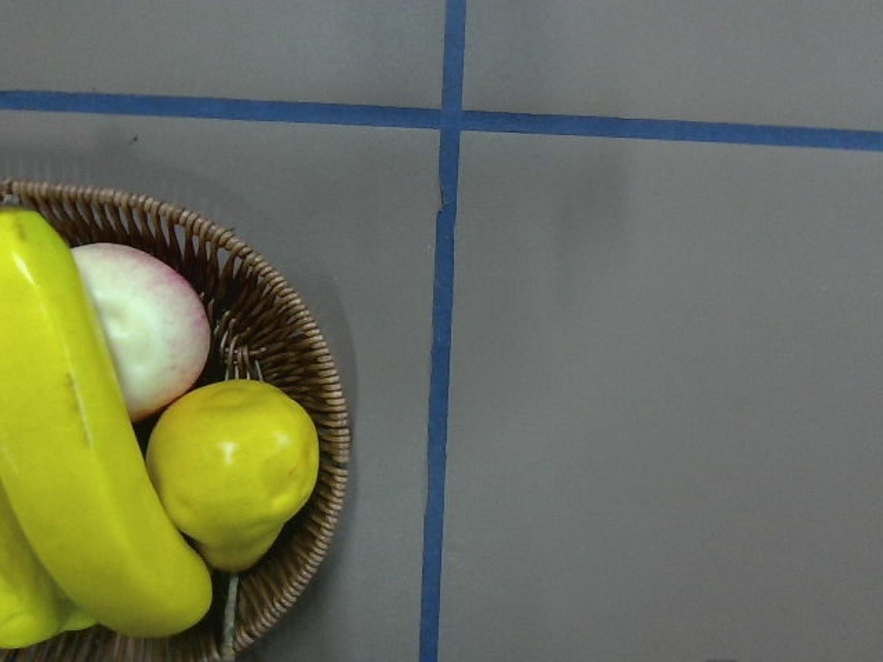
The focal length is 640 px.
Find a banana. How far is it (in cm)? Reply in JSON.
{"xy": [82, 457], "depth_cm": 21.4}
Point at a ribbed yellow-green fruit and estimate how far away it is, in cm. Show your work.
Location: (228, 462)
Edges: (179, 399), (287, 522)
Span in the image = √((287 - 179)² + (522 - 399)²) = 164 px
Real span ≈ 6.7 cm
Depth = focal length · real span / span in the image = 640 · 6.7 / 164 = 26.1 cm
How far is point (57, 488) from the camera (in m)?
0.211
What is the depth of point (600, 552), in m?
0.346
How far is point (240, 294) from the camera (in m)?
0.305
